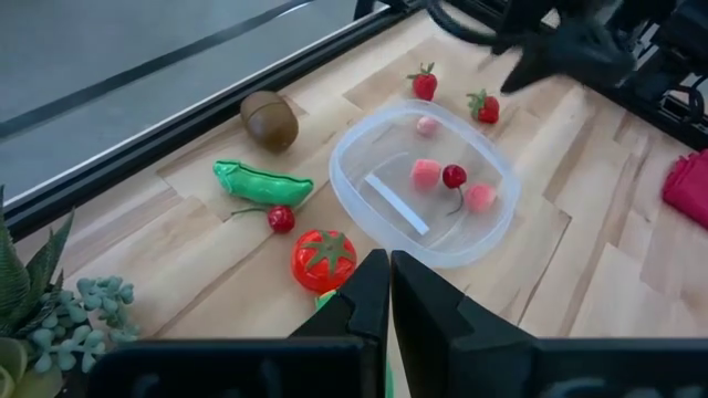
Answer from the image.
[request] For this image, determine the depth of the green pea pod seen at [269, 188]. (in centimeters)
[reply] Its depth is about 32.4 centimetres.
[request] distance camera the tomato seen at [323, 261]
(in centimeters)
[reply] Its depth is about 27.4 centimetres.
[request] Work out how far left or right the green pea pod seen at [269, 188] is from the claw. (in centimeters)
[reply] That's 9.0 centimetres to the left.
